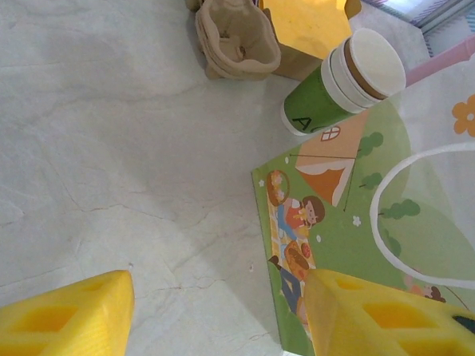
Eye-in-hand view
Specify the displacement of the fingertips to the white bag handle, resolved along the gripper's left-right, up-down and forward-back axes. [centimeters]
14.0 cm right, 0.8 cm up and 9.1 cm forward
